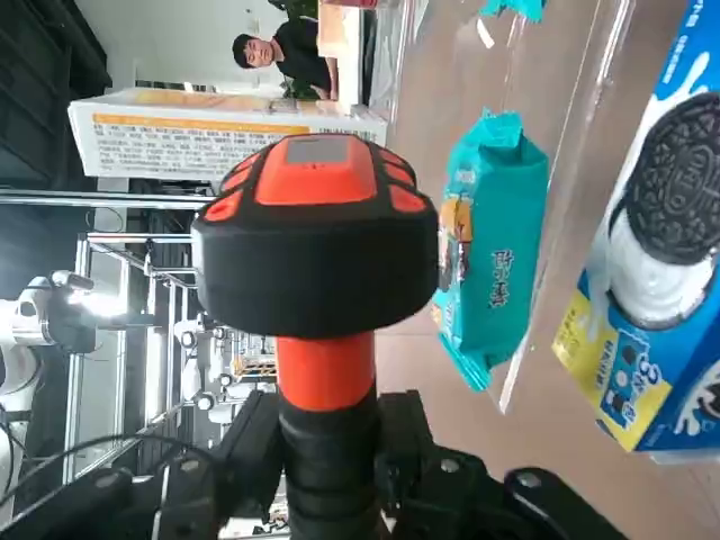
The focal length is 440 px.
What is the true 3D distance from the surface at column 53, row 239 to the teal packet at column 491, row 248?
Approximately 515 centimetres.

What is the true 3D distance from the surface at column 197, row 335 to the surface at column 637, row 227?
Approximately 281 centimetres.

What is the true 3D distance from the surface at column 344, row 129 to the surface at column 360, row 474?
Approximately 17 centimetres.

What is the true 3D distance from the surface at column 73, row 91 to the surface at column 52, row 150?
Approximately 93 centimetres.

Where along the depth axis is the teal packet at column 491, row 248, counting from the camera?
Estimated at 19 centimetres.

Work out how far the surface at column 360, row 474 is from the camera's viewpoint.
12 centimetres from the camera.

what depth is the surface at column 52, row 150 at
About 423 centimetres.

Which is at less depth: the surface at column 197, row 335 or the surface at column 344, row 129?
Looks like the surface at column 344, row 129.

